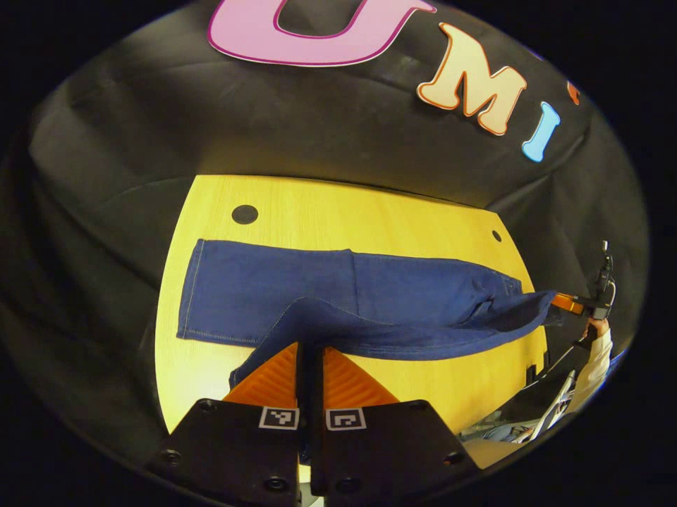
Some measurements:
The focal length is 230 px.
Which one is more distant from the lens: the spot at pixel (365, 127) or the spot at pixel (325, 186)?
A. the spot at pixel (365, 127)
B. the spot at pixel (325, 186)
Answer: B
How much extra distance from the camera does the spot at pixel (132, 282) have compared with the spot at pixel (371, 284)?
A. 243 mm
B. 138 mm
C. 430 mm
Answer: B
Which one is more distant from the lens: the spot at pixel (443, 223) or the spot at pixel (483, 351)?
A. the spot at pixel (483, 351)
B. the spot at pixel (443, 223)
Answer: B
The spot at pixel (325, 186) and the spot at pixel (443, 223): distance?
A. 791 mm
B. 370 mm
Answer: B
Please report the distance between the lens and the spot at pixel (316, 295).
A. 366 mm
B. 705 mm
Answer: A
